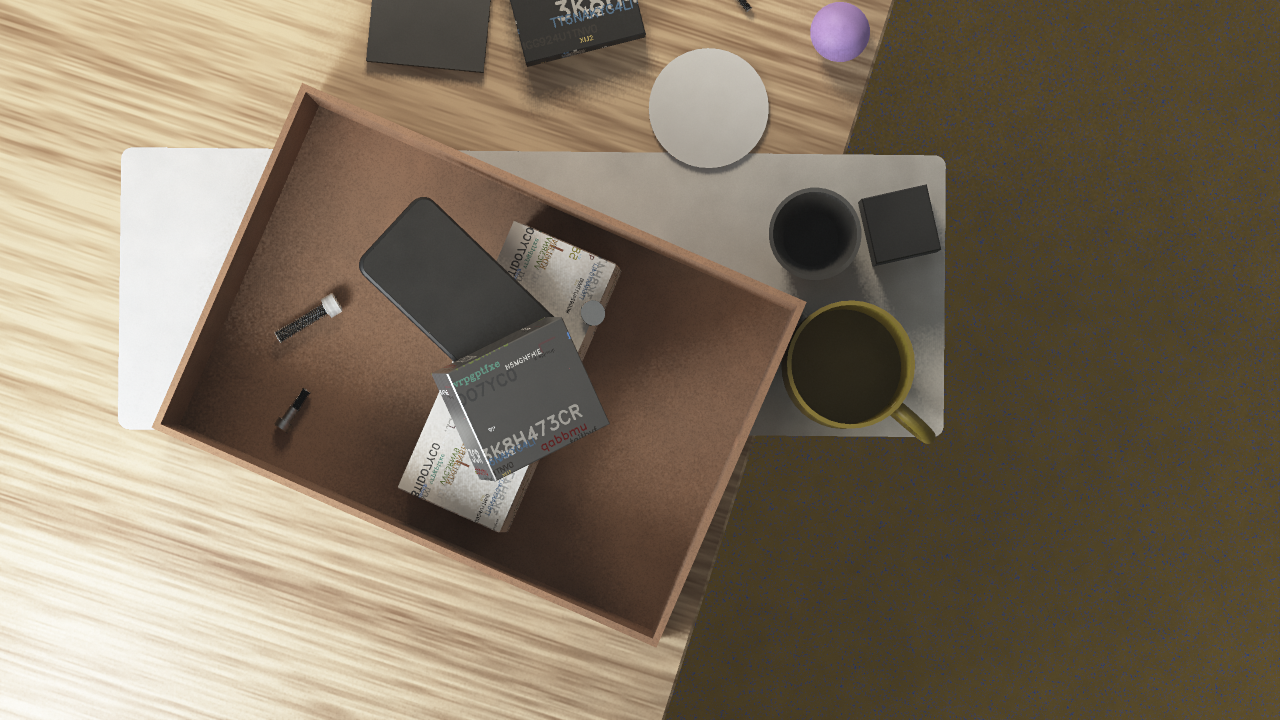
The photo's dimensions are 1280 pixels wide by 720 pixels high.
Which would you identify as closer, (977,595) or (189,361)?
(189,361)

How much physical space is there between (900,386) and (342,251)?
412 millimetres

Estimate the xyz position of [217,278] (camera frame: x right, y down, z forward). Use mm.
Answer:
(-292, -56, 2770)

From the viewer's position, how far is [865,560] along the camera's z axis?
357.1 cm

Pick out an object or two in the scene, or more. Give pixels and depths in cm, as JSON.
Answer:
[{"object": "cube", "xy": [899, 225], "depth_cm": 284.4}, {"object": "mug", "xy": [852, 368], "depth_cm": 288.5}]

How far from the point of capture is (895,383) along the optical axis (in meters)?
2.885

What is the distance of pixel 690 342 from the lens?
2.887 m

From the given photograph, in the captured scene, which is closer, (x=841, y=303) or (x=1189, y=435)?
(x=841, y=303)

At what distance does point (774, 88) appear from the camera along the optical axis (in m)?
2.893

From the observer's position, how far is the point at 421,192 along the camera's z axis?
2.888 meters

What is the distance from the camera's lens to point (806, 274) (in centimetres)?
281.9

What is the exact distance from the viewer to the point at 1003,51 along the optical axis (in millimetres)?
3580

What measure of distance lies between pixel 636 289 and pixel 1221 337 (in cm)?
86.3

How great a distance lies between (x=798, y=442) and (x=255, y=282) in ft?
2.669

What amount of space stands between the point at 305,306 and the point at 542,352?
216 mm

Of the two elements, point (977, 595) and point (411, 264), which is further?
point (977, 595)

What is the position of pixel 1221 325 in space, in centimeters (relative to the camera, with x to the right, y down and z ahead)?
(51.8, -3.1, 357.5)

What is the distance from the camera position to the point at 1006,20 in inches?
140.96
